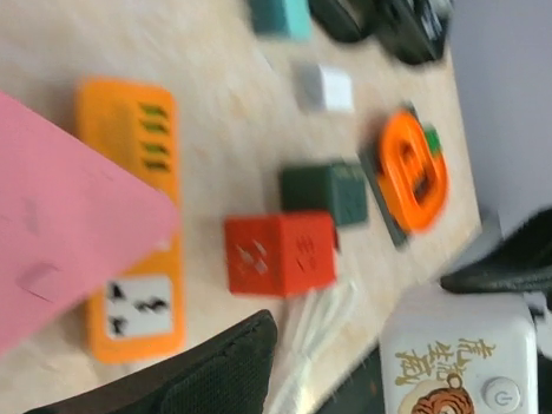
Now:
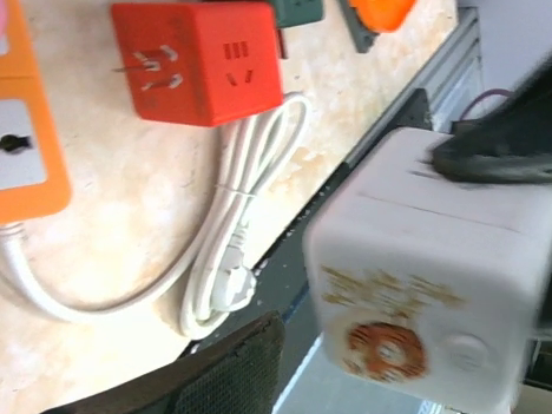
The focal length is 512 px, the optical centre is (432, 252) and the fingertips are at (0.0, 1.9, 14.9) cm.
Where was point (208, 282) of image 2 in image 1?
out of view
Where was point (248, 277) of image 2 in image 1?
out of view
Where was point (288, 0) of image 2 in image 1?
[343, 211]
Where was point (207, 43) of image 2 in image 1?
[285, 240]
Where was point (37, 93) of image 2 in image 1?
[177, 272]
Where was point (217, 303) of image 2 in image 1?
out of view
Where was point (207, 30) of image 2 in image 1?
[286, 231]
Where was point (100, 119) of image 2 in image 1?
[205, 295]
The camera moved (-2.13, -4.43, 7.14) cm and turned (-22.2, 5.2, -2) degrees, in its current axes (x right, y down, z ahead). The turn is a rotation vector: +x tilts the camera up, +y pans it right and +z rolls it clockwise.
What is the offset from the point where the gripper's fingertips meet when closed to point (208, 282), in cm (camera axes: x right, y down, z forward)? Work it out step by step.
In image 1: out of view, so can't triangulate
Estimated depth: about 32.4 cm
Right of the camera = (x - centre x) * depth / focal length = (208 - 432) * 32.4 / 512 = -14.2 cm
Down from the camera = (y - centre y) * depth / focal length = (282 - 252) * 32.4 / 512 = 1.9 cm
Offset = (right, down, depth) - fingertips = (-14.2, 1.9, 32.4) - (0.0, 1.9, 14.9) = (-14.2, 0.0, 17.5) cm
Between the fingers? no
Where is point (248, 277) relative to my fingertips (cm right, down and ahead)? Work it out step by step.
In image 1: out of view, so can't triangulate
Estimated depth: about 35.0 cm
Right of the camera = (x - centre x) * depth / focal length = (248 - 432) * 35.0 / 512 = -12.6 cm
Down from the camera = (y - centre y) * depth / focal length = (277 - 252) * 35.0 / 512 = 1.7 cm
Offset = (right, down, depth) - fingertips = (-12.6, 1.7, 35.0) - (0.0, 1.9, 14.9) = (-12.6, -0.2, 20.1) cm
Between the fingers? no
